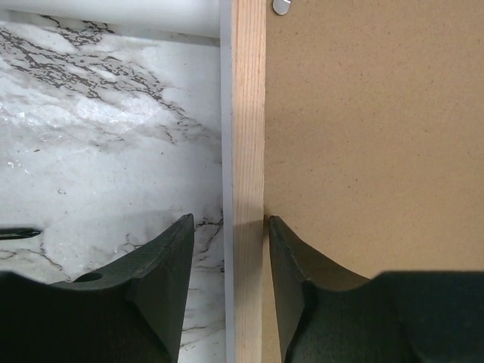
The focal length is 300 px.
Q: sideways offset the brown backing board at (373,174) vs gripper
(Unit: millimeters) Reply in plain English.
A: Centering the tool tip on the brown backing board at (373,174) calls for a sideways translation of 80 millimeters to the right.
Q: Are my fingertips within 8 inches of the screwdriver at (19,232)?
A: Yes.
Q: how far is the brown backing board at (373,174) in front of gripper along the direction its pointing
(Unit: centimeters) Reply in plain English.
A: Depth-wise, along the approach, the brown backing board at (373,174) lies in front of the fingers by 3.1 centimeters.
